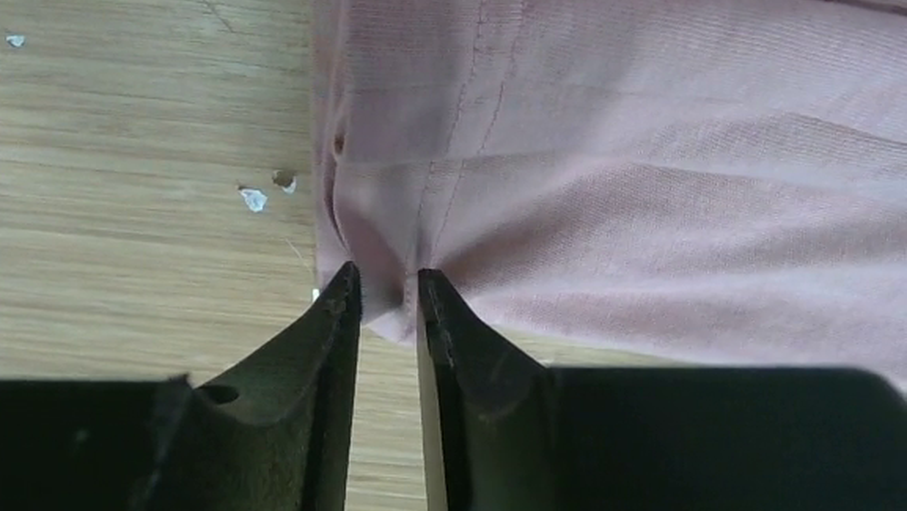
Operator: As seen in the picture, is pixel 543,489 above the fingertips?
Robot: no
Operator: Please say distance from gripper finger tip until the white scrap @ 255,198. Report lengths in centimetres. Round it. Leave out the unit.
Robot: 4
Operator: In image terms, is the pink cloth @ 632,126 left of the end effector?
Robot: no
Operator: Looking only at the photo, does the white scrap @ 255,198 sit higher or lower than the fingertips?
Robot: higher
